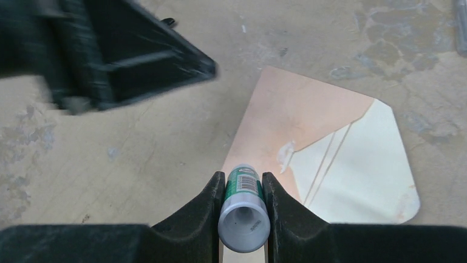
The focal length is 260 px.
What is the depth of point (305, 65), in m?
0.263
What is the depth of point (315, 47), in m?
0.262
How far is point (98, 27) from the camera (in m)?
0.144
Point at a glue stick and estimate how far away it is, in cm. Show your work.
Position in the image: (243, 225)
Endpoints: (221, 208), (265, 208)
Size in the image = 265 − 221 = 44 px
Actual size ≈ 1.7 cm
Distance from the camera = focal length × actual size / size in the image = 260 × 1.7 / 44 = 10.0 cm
